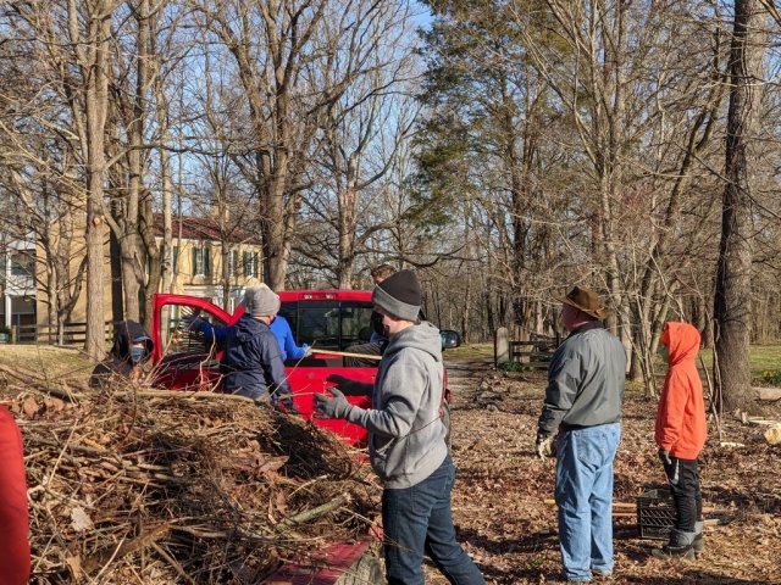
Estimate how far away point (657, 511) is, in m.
7.125
